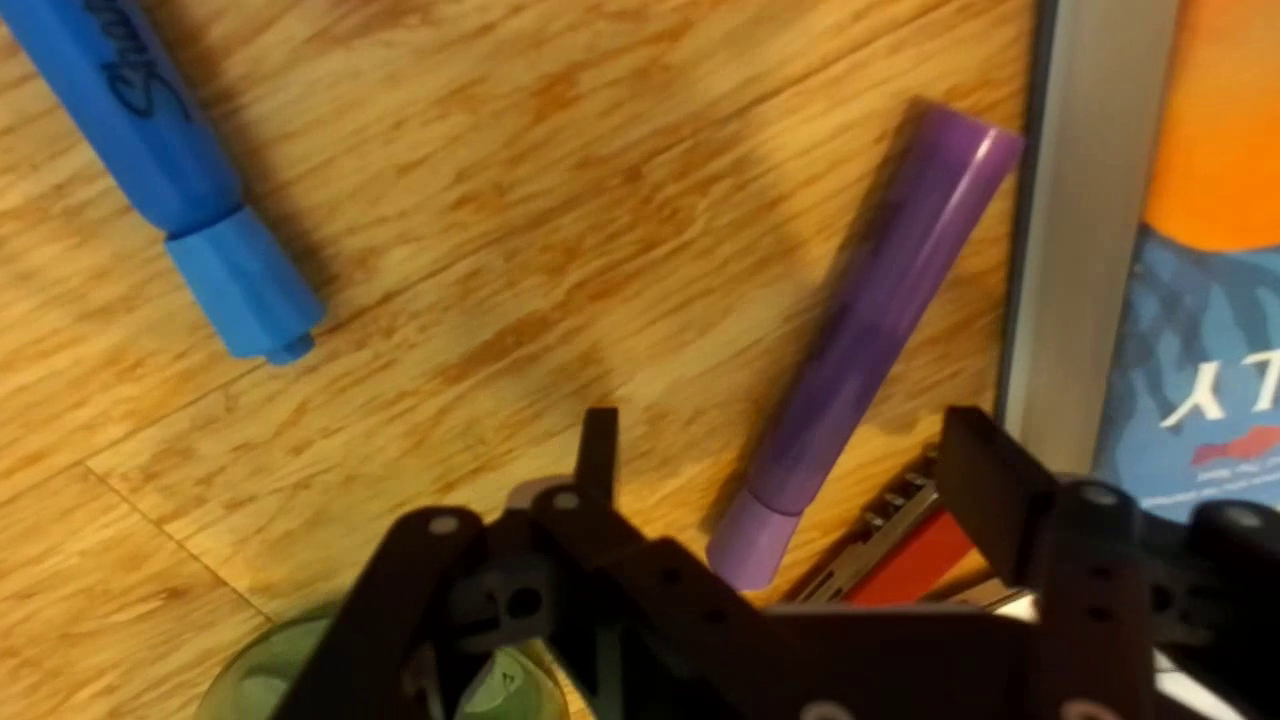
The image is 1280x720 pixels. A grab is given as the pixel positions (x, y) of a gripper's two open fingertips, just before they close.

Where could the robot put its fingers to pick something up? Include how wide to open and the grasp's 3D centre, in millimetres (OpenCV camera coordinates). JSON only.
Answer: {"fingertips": [[761, 341], [900, 380]], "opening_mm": 37, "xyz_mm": [43, -1, 166]}

